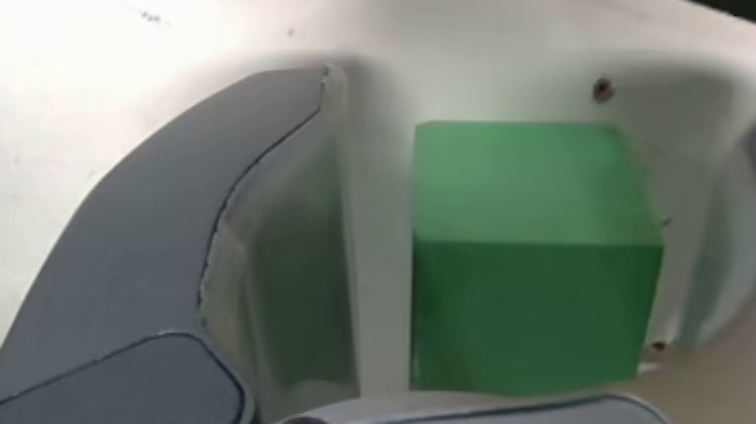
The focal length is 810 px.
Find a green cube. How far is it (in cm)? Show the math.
Pixel: (536, 226)
Endpoints: (413, 257), (659, 260)
Size in pixels = √((659 - 413)² + (260 - 257)²) = 246 px
Physical size ≈ 3.7 cm
Depth = focal length · physical size / size in pixels = 810 · 3.7 / 246 = 12.2 cm
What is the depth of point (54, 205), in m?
0.181
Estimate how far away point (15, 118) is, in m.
0.170
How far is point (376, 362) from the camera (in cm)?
19.3
